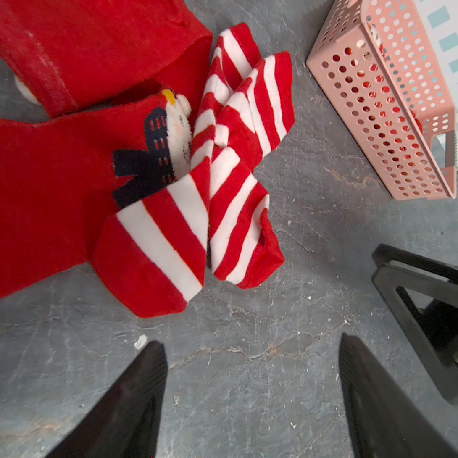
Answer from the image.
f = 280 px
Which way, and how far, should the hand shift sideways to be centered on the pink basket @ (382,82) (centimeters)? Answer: About 15.0 cm right.
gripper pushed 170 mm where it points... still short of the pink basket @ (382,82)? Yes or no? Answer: Yes
